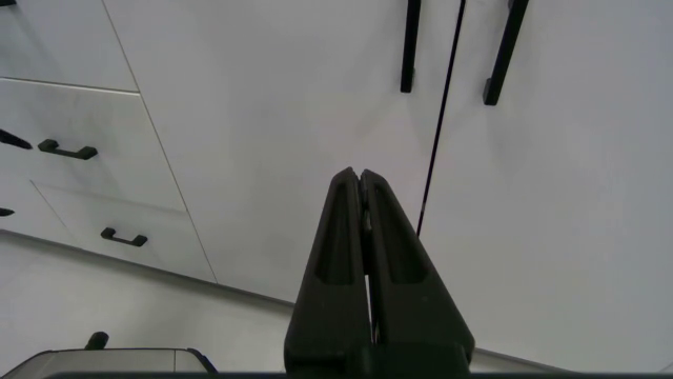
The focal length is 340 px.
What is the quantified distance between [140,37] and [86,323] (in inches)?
27.18

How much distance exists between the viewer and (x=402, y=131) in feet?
1.19

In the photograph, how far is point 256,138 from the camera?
1.409 ft

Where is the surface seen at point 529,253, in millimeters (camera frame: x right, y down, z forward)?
(233, 74, 412)

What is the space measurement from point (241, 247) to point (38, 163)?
1.331 ft

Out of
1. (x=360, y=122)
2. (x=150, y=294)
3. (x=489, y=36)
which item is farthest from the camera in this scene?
(x=150, y=294)

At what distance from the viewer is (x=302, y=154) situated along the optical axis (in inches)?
16.85

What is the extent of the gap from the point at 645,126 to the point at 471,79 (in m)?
0.15

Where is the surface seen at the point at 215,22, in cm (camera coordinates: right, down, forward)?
(-12.5, -17.3, 34.3)

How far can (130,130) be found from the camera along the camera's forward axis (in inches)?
18.92

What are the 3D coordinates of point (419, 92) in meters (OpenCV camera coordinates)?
(0.079, -0.097, 0.329)

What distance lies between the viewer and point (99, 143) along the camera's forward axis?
0.52m

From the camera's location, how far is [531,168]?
342mm

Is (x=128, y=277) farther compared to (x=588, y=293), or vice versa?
(x=128, y=277)

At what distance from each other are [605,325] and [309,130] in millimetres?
468

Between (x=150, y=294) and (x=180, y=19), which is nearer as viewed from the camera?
(x=180, y=19)

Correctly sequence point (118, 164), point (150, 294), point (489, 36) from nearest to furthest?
point (489, 36) → point (118, 164) → point (150, 294)

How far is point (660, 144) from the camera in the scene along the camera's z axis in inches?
11.62

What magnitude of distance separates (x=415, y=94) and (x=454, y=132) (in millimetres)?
54

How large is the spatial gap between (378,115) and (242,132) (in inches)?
6.92

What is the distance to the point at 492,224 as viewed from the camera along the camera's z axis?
0.40m

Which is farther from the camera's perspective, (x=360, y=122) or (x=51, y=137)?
(x=51, y=137)

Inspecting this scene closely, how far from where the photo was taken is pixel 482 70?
11.64 inches
